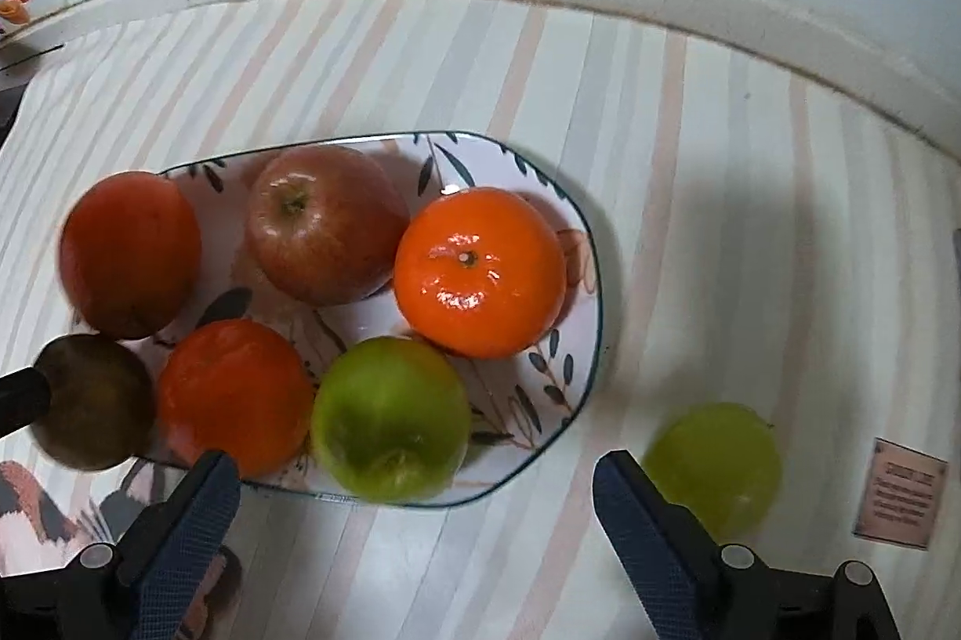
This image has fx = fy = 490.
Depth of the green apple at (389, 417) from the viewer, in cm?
The z-distance from the camera to the green apple at (389, 417) is 14.1 centimetres.

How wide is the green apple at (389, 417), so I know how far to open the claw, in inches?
From the image, the width of the green apple at (389, 417) is estimated at 2.0 inches.

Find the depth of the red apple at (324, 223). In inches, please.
The z-distance from the camera to the red apple at (324, 223) is 6.3 inches.

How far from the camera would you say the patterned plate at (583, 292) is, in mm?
From the lens, the patterned plate at (583, 292) is about 173 millimetres away.

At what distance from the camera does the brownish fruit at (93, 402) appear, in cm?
In camera coordinates, the brownish fruit at (93, 402) has a depth of 16.5 centimetres.

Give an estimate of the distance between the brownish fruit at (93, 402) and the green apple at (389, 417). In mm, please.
Between the brownish fruit at (93, 402) and the green apple at (389, 417), the distance is 126 millimetres.

